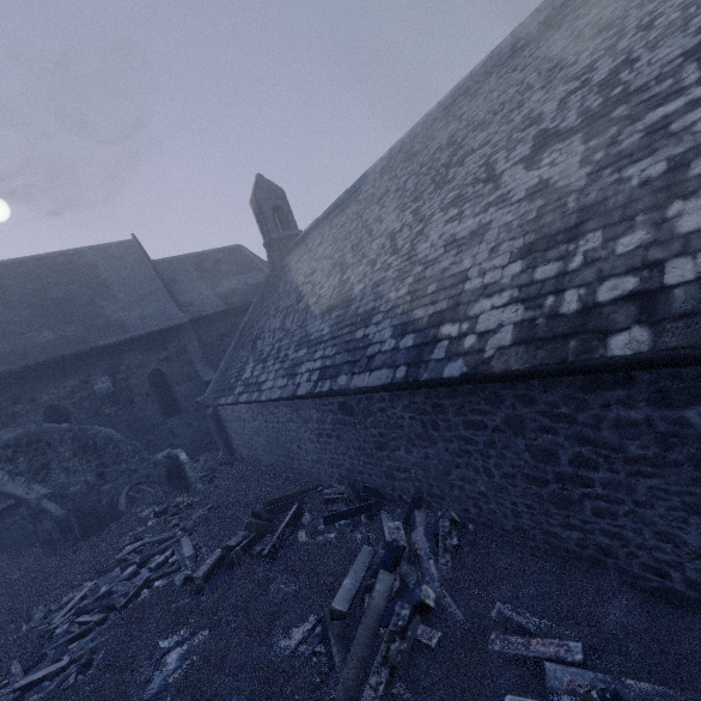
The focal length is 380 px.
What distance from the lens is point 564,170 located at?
17.3 feet

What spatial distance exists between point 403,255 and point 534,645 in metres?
6.64

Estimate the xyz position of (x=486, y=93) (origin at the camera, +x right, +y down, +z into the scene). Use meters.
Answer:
(3.15, -5.96, 9.10)

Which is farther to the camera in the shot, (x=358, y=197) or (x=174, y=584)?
(x=358, y=197)

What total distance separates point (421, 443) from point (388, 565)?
193 centimetres

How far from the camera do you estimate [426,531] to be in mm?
5836

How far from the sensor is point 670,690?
2.96 meters

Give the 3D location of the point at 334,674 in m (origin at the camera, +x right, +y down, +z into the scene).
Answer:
(-0.19, 3.82, 4.40)

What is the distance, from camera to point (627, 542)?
13.4 ft

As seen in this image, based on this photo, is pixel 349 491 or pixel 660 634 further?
pixel 349 491

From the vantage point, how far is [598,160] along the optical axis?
4.84 m

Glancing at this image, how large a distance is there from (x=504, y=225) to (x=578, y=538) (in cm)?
431

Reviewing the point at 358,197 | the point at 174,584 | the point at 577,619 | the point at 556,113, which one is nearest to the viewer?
the point at 577,619

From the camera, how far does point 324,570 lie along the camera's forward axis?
608 centimetres

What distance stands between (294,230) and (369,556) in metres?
17.9

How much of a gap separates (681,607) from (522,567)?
156 cm

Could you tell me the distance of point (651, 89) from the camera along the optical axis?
15.7ft

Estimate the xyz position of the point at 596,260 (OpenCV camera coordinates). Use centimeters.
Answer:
(262, -96, 412)

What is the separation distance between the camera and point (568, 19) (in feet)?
25.1

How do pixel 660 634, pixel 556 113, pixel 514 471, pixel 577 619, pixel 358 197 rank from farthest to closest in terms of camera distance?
pixel 358 197
pixel 556 113
pixel 514 471
pixel 577 619
pixel 660 634

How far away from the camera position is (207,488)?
43.7ft

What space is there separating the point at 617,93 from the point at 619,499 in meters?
5.21
